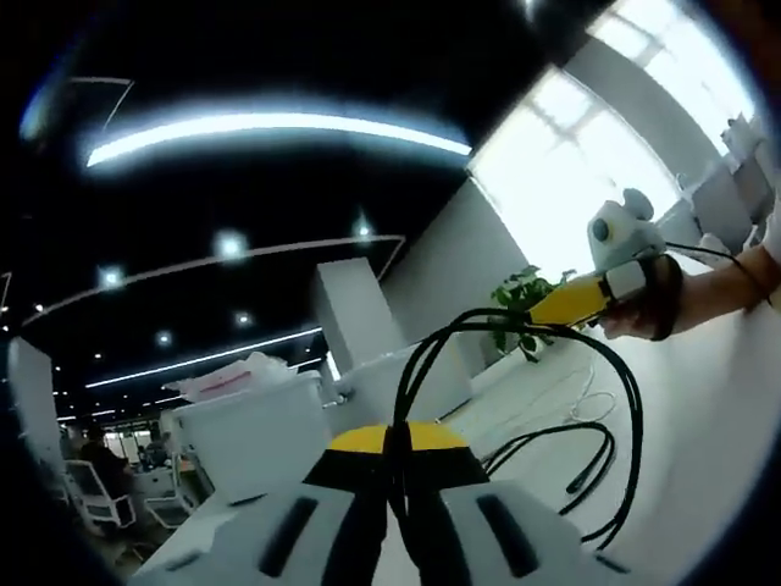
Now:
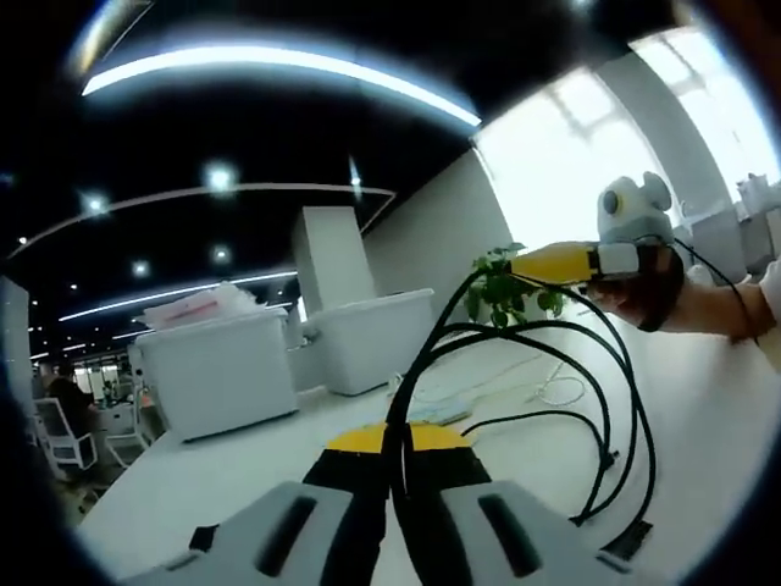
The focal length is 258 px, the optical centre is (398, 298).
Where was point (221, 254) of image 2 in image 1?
[243, 319]
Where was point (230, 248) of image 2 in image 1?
[251, 312]
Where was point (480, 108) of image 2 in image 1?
[468, 135]
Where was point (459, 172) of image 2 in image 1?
[461, 205]
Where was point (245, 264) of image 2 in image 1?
[269, 325]
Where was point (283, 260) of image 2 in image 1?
[306, 318]
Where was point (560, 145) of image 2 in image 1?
[551, 155]
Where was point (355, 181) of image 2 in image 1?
[363, 231]
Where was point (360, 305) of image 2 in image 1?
[389, 358]
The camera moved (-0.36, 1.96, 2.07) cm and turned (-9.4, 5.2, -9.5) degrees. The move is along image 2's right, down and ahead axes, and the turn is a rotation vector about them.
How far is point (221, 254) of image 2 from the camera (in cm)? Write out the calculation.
Same point in image 1: (243, 319)
Lens distortion: too large to triangulate
Estimated depth ≈ 361.2 cm
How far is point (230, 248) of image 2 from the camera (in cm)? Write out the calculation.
Same point in image 1: (251, 312)
Lens distortion: too large to triangulate
Estimated depth ≈ 360.5 cm
